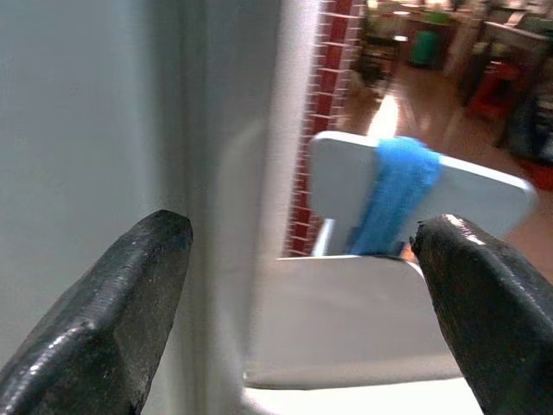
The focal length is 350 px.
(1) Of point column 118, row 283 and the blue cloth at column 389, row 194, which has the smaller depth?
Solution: Point column 118, row 283.
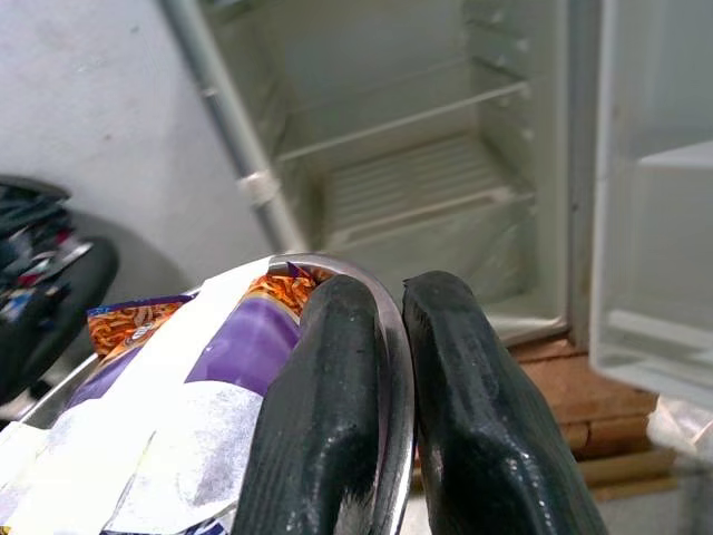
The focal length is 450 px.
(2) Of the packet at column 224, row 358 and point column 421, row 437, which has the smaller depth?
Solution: Point column 421, row 437.
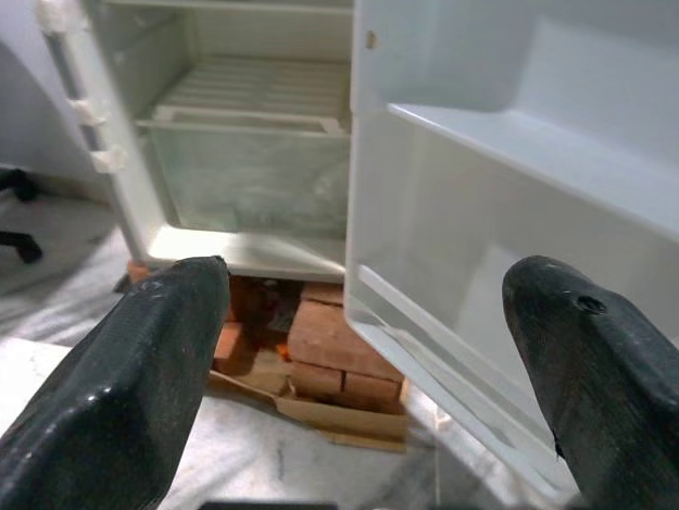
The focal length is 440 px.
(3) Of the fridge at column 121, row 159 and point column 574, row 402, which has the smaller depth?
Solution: Point column 574, row 402.
